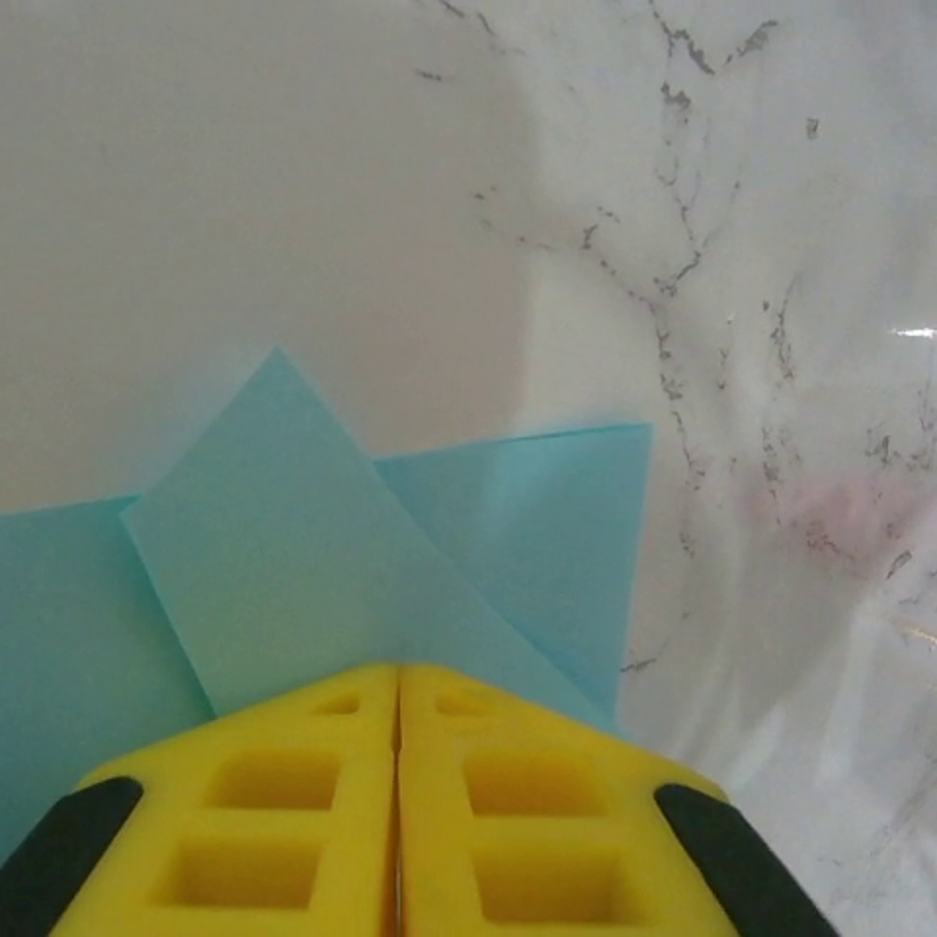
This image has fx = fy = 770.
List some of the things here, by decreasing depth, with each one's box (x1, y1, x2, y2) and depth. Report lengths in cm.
- light blue paper: [377, 424, 652, 718], 10.5 cm
- light blue paper: [123, 351, 613, 730], 7.8 cm

